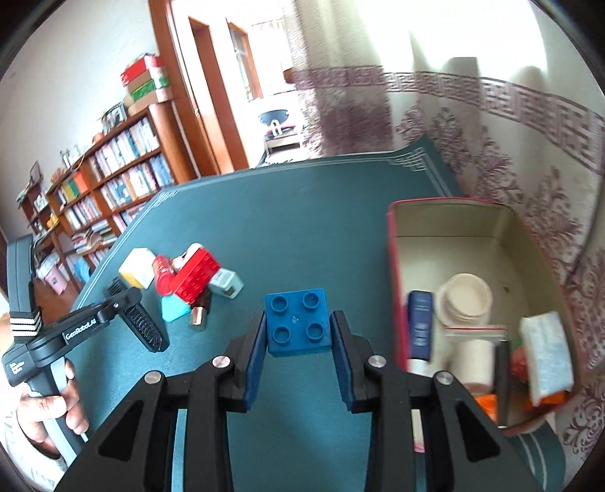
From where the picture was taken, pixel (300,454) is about 0.140m away.
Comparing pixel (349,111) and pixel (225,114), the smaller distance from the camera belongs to pixel (349,111).
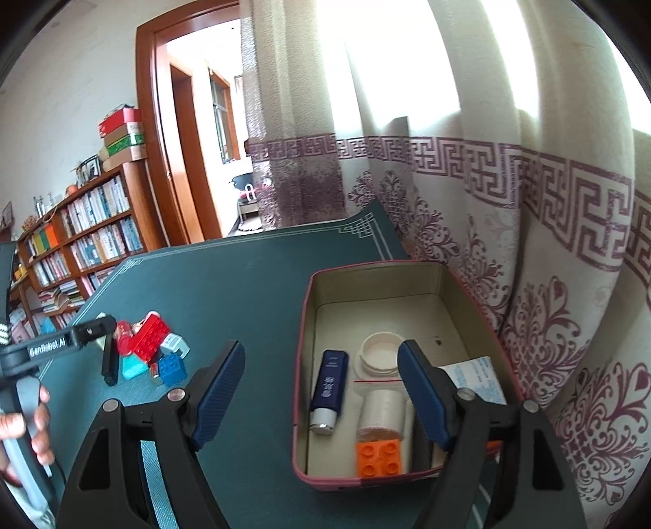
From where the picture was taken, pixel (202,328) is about 0.341m away.
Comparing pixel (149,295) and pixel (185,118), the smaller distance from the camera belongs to pixel (149,295).
